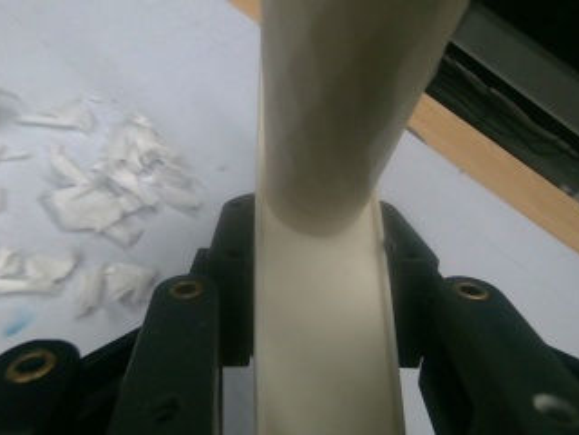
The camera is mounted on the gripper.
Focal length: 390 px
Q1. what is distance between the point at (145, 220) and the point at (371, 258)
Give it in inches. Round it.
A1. 6 in.

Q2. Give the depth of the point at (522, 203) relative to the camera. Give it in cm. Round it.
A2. 34 cm.

